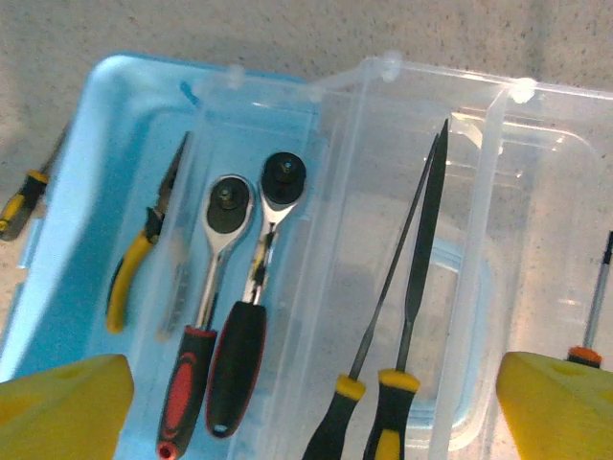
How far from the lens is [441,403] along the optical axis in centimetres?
25.7

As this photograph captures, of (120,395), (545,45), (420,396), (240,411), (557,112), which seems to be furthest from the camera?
(545,45)

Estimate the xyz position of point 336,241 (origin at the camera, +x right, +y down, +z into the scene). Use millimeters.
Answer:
(21, 6, 281)

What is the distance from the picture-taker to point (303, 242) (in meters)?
0.282

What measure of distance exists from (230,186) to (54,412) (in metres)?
0.145

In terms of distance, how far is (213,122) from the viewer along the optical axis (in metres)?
0.298

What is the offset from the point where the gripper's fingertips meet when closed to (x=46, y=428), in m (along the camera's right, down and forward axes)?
(-0.048, 0.000, -0.027)

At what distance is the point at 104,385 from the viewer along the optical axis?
0.083m

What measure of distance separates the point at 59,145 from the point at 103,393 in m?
0.307

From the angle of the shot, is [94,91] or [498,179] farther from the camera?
[498,179]

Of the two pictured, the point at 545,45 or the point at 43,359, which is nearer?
the point at 43,359

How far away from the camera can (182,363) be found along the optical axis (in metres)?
0.190

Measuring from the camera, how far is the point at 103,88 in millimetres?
248

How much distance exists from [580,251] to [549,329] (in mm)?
60

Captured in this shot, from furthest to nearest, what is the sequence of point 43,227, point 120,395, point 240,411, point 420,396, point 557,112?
point 420,396 → point 43,227 → point 240,411 → point 557,112 → point 120,395

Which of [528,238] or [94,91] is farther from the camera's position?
[528,238]

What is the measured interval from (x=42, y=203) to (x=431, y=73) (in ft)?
1.038

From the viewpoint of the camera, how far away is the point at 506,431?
0.251 metres

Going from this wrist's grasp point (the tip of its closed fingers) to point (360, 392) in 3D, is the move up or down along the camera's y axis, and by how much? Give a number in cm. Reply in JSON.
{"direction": "down", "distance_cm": 2.9}

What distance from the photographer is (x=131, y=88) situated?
10.45 inches

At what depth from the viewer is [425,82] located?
16.6 centimetres

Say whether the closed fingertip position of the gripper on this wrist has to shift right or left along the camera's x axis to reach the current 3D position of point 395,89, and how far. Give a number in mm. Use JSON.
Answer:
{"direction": "right", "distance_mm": 39}

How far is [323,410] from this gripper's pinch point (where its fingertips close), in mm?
194

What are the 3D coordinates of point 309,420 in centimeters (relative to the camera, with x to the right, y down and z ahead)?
(0.1, 13.2, 26.4)

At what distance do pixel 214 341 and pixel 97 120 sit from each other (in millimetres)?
171

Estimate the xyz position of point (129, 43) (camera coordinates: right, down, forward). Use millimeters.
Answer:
(-156, -167, 325)

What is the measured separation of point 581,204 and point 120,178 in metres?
0.343
